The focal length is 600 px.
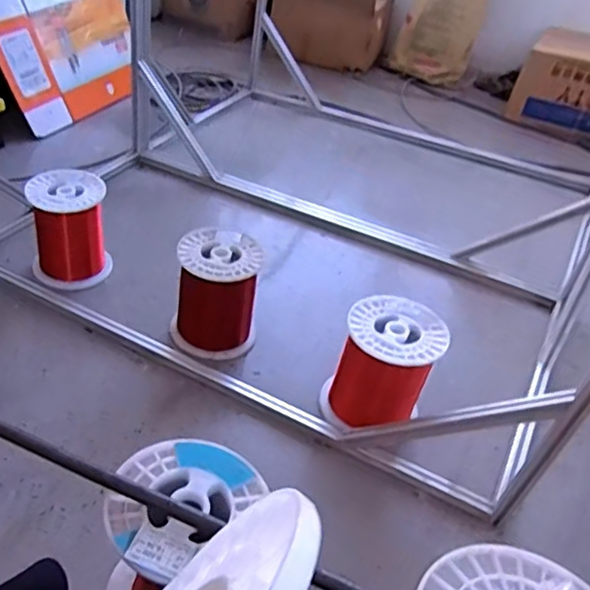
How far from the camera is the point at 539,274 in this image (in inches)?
69.62

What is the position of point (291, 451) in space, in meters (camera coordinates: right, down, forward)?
(-0.011, 0.330, 1.235)

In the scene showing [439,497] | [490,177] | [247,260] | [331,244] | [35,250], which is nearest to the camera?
[439,497]

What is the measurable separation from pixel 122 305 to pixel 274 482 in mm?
606

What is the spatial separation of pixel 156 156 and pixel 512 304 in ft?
4.045

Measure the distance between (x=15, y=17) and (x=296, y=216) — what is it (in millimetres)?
1211

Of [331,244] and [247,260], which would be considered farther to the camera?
[331,244]

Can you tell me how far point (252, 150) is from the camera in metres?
2.312

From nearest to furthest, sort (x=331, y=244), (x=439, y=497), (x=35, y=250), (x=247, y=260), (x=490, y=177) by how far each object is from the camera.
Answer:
(x=439, y=497)
(x=247, y=260)
(x=35, y=250)
(x=331, y=244)
(x=490, y=177)

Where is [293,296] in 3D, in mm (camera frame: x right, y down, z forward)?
(-13, 14, 1648)

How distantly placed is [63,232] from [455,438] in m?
1.017

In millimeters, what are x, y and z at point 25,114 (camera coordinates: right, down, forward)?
(-961, -633, 2097)

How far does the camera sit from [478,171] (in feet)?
8.224

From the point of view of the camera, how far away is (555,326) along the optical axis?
1.623 metres

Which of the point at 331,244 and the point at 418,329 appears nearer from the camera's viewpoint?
the point at 418,329

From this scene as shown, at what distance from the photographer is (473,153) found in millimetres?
2577

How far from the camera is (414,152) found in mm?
2544

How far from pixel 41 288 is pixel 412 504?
103.4 cm

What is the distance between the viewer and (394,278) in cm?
179.7

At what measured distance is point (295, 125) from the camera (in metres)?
2.528

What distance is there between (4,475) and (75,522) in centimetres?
18.2

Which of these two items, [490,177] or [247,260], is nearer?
[247,260]

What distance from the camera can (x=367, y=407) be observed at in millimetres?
1246
